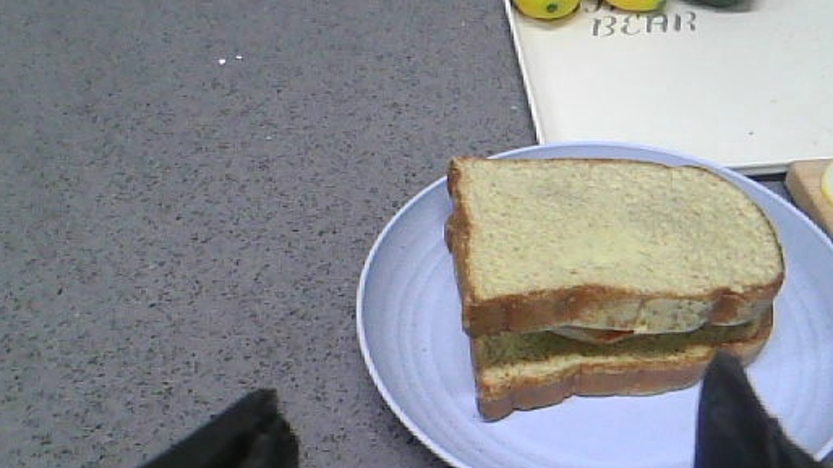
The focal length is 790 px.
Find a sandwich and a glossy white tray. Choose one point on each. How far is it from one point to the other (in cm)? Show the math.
Sandwich: pixel (610, 274), depth ≈ 32.1 cm
Glossy white tray: pixel (799, 75), depth ≈ 54.4 cm
Gap in the image plane ≈ 20.7 cm
Depth gap = 54.4 - 32.1 = 22.3 cm
Straight-line distance = √(gap in the image plane² + depth gap²) = √(20.7² + 22.3²) = 30.4 cm
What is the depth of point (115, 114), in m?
0.51
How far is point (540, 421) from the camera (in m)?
0.34
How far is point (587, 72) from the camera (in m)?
0.55
